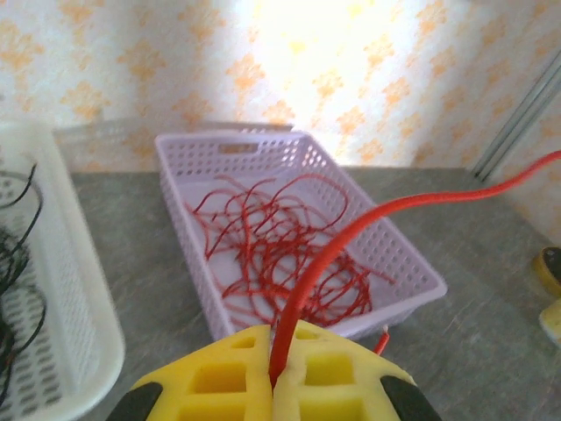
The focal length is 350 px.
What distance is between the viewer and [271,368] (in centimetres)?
6.6

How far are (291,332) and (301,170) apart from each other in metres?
0.535

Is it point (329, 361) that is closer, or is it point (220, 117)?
point (329, 361)

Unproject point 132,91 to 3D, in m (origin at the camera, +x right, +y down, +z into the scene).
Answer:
(-0.199, -0.166, 0.475)

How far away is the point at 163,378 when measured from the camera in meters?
0.063

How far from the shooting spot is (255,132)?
0.581 m

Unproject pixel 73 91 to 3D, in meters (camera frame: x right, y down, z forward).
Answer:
(-0.268, -0.158, 0.450)

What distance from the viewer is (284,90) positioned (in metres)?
0.548

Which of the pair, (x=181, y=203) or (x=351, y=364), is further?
(x=181, y=203)

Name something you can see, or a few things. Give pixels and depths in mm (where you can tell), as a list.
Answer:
- red cable (351,230)
- lilac basket (193,149): 499 mm

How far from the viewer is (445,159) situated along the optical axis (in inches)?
31.09

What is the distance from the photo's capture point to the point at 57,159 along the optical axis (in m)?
0.357

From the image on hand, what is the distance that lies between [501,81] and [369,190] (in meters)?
0.352

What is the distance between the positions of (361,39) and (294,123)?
0.543 feet

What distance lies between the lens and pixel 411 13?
0.526 m

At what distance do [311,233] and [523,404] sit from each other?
1.052ft

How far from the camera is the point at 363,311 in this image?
0.430 metres

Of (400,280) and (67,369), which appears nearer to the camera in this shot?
(67,369)
